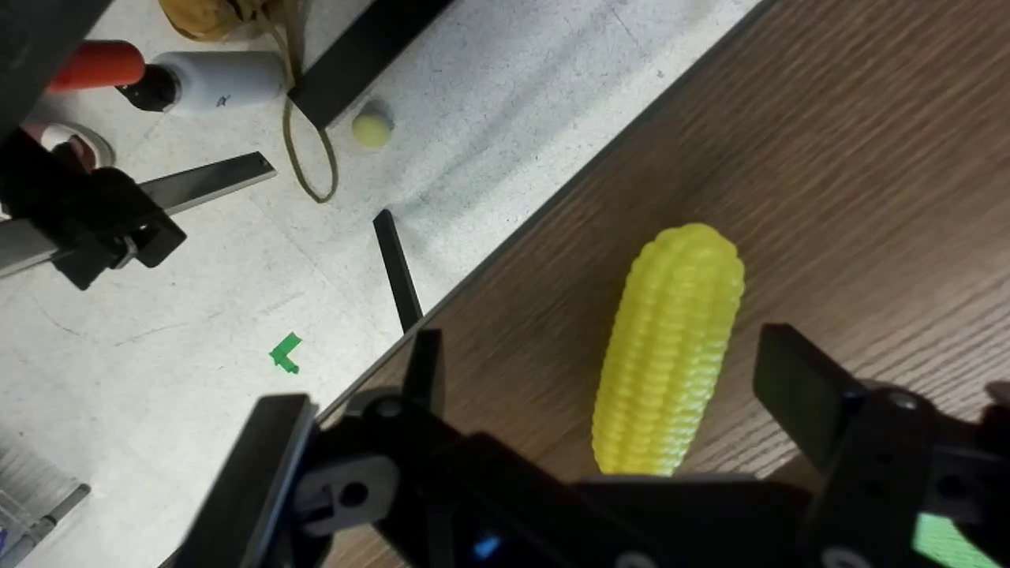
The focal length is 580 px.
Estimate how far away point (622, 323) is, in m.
0.189
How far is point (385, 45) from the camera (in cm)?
85.5
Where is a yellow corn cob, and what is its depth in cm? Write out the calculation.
Location: (685, 278)
Edges: (611, 336), (719, 368)
Size in pixels = √((719 − 611)² + (368 − 336)²) = 113 px
Physical size ≈ 3.5 cm
Depth = focal length × physical size ÷ size in pixels = 580 × 3.5 ÷ 113 = 18.0 cm
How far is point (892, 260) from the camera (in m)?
0.205
